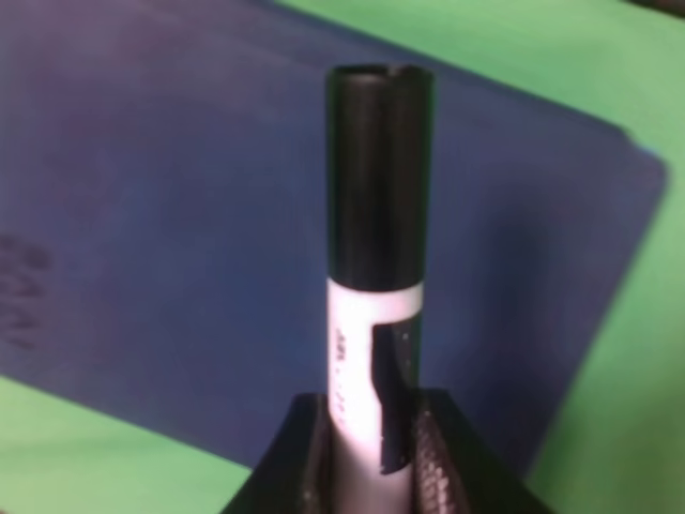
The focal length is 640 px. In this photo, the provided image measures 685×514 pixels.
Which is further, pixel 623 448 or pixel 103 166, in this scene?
pixel 103 166

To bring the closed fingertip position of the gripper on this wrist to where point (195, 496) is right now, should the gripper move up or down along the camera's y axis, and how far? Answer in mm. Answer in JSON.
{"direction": "down", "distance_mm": 64}

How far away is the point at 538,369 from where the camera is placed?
8.71 inches

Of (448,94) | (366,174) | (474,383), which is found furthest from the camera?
(474,383)

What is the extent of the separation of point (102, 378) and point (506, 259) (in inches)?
5.91

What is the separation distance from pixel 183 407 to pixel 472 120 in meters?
0.143

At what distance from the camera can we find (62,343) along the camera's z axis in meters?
0.235

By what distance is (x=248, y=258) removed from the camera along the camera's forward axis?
0.219m

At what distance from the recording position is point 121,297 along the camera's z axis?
0.746 feet

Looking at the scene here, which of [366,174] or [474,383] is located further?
[474,383]

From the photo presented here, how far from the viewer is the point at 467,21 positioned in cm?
19.9

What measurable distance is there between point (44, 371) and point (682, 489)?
218mm

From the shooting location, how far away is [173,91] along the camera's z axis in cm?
20.7

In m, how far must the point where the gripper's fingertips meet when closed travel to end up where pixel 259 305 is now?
0.109

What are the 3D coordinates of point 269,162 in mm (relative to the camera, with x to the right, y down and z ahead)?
(-23, -32, 209)

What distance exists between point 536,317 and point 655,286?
3.9 centimetres

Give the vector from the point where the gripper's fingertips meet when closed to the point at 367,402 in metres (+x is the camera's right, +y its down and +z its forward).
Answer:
(0.000, -0.008, -0.014)

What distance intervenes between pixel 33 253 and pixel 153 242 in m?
0.044

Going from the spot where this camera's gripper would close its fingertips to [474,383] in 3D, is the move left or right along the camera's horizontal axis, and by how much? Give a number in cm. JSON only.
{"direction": "right", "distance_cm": 4.2}

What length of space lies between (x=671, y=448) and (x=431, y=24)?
0.485ft

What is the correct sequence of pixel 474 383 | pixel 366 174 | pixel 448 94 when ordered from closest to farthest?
pixel 366 174, pixel 448 94, pixel 474 383

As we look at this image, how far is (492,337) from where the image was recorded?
219 mm

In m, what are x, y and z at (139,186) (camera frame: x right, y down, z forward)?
(-0.067, -0.025, 0.216)

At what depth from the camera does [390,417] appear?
0.351ft

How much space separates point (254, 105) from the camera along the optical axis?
205 millimetres

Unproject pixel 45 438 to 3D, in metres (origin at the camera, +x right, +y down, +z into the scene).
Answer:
(-0.116, 0.070, 0.258)

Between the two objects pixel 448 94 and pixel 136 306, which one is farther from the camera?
pixel 136 306
